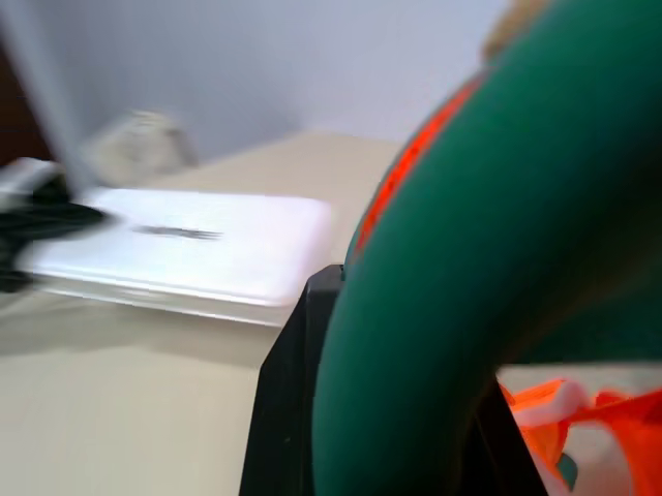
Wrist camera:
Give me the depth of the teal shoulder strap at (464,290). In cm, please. 4.8
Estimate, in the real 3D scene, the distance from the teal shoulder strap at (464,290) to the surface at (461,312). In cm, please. 0.3
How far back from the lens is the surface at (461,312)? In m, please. 0.049
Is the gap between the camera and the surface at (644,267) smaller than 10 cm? yes
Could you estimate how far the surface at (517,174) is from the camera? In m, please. 0.045
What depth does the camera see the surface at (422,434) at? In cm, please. 5.5
